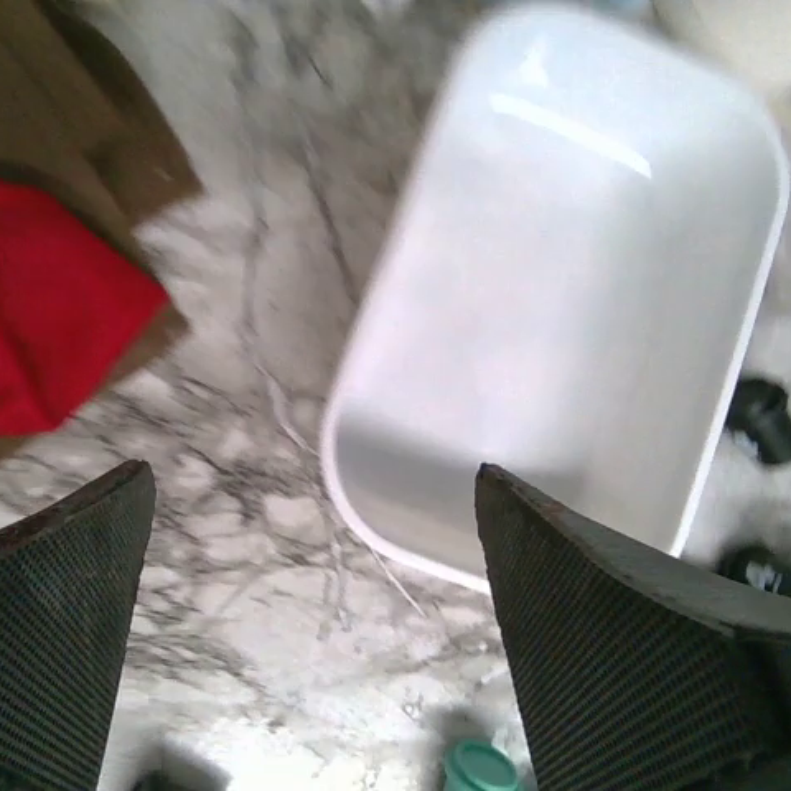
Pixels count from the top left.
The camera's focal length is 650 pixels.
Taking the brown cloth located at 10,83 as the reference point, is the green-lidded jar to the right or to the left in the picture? right
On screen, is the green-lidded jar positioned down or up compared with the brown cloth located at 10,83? down
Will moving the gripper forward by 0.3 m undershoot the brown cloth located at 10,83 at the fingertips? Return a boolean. false
